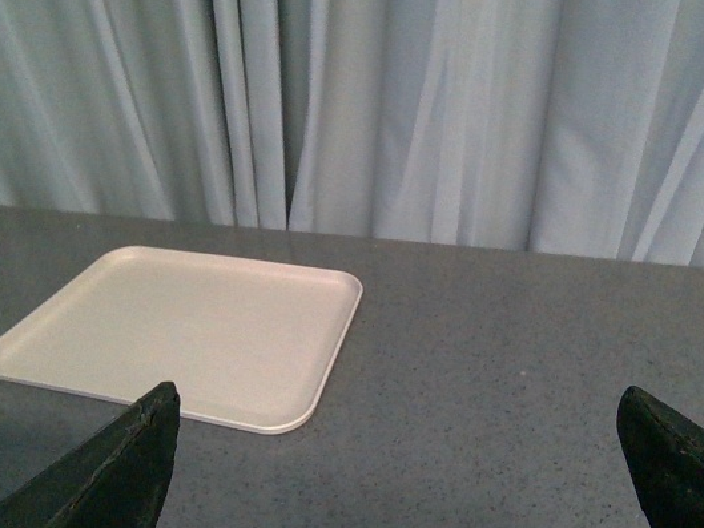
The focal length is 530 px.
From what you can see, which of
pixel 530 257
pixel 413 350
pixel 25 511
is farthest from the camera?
pixel 530 257

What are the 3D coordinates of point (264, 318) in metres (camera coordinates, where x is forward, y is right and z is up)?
(0.530, -0.088, -0.055)

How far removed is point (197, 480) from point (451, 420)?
7.62 inches

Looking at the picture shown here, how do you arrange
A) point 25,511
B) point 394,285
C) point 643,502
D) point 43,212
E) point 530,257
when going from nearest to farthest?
point 25,511 → point 643,502 → point 394,285 → point 530,257 → point 43,212

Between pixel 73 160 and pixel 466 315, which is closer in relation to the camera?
pixel 466 315

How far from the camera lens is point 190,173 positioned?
2.312 feet

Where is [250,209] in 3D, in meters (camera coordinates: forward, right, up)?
(0.699, -0.133, 0.071)

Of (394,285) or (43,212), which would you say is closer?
(394,285)

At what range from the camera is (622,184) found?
54.8cm

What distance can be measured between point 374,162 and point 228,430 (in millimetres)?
353

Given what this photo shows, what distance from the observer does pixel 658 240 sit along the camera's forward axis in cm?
58.4

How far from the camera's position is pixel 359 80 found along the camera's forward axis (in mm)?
581

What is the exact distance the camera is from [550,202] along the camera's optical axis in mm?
592

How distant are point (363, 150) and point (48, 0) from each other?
407 mm

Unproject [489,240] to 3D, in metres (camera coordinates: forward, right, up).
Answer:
(0.656, 0.169, 0.029)

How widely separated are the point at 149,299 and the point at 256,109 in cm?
24.6

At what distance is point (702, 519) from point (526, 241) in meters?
0.598

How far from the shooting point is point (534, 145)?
0.587 m

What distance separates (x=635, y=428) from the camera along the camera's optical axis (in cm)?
9.2

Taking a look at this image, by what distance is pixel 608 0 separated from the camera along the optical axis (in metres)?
0.466

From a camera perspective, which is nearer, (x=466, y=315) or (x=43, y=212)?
(x=466, y=315)

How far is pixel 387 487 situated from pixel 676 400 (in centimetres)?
25.2

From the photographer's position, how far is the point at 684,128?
0.504 metres
